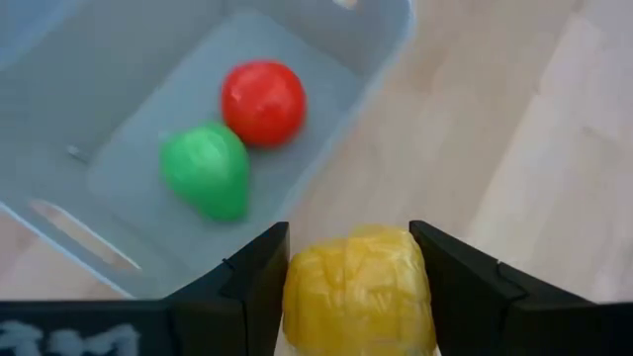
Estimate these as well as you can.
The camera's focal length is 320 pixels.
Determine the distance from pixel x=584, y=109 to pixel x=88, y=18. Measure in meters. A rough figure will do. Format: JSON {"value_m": 0.36}
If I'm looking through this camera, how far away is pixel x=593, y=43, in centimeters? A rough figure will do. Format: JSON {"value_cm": 29}
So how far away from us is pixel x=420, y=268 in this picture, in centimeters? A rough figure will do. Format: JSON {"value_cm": 8}
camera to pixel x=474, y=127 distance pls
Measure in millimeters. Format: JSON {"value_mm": 249}
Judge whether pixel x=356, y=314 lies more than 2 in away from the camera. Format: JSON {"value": true}
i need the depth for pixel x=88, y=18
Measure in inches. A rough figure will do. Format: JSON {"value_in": 6}
